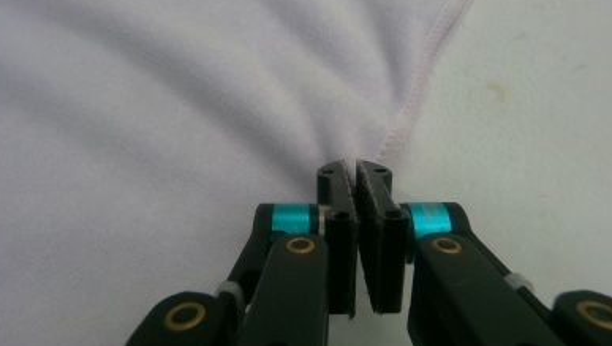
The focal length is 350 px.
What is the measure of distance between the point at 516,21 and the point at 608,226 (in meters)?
0.10

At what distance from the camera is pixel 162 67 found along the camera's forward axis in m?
0.16

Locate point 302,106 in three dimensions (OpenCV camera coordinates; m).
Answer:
(-0.001, -0.027, 0.141)

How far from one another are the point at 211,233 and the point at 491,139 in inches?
4.25

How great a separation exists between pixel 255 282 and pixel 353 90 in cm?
9.5

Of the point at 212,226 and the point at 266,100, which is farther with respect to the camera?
the point at 266,100

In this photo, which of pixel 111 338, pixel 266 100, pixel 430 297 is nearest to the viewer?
pixel 430 297

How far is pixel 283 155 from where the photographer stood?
13.1cm

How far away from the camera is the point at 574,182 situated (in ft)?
0.38

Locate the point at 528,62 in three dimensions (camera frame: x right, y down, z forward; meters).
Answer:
(0.093, -0.046, 0.140)

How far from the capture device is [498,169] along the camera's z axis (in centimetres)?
12.1

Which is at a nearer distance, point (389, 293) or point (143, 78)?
point (389, 293)

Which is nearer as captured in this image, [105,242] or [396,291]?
[396,291]

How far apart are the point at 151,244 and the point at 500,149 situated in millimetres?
130

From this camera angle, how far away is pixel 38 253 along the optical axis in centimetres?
12.3

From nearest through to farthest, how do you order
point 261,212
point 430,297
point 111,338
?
point 430,297, point 261,212, point 111,338

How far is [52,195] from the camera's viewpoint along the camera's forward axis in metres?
0.13

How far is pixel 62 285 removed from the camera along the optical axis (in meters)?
0.12

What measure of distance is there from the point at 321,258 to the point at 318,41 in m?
0.12

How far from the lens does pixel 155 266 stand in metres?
0.12

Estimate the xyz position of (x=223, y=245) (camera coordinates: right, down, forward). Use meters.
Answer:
(-0.028, 0.025, 0.118)

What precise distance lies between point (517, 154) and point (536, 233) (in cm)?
3.0

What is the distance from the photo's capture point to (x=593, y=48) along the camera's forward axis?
5.54 inches
